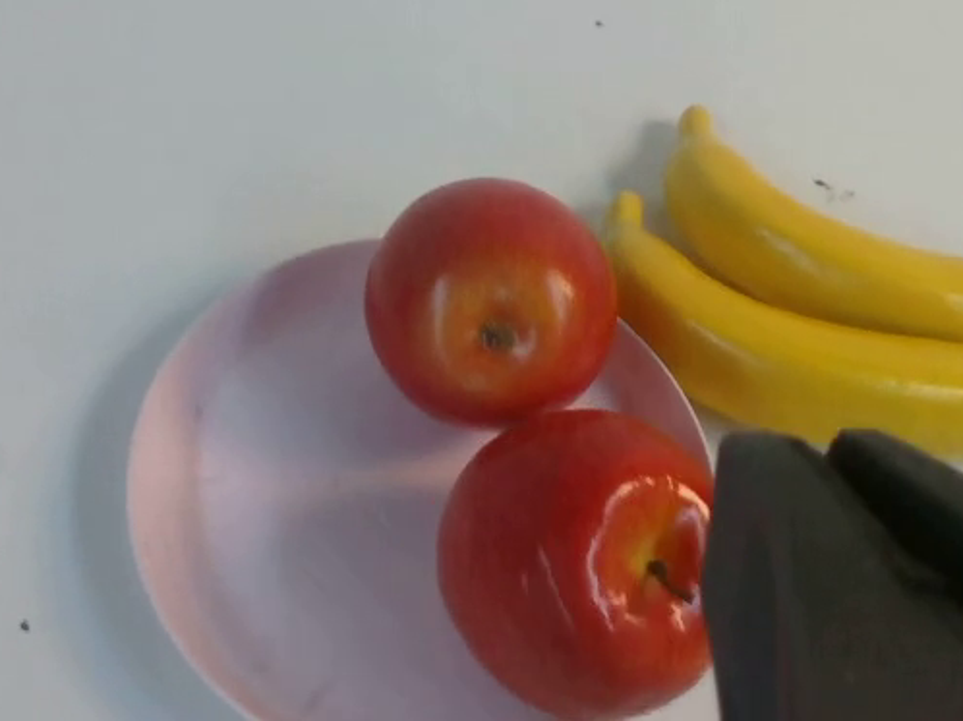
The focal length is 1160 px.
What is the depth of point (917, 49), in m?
0.528
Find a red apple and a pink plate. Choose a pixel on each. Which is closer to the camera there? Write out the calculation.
Red apple: at (492, 314), depth ≈ 33.8 cm
Pink plate: at (289, 480), depth ≈ 37.8 cm
Comparison: 33.8 < 37.8
Answer: red apple
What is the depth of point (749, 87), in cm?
50.6
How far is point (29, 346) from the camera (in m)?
0.409
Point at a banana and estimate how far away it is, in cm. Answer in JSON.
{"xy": [822, 267], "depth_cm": 41.9}
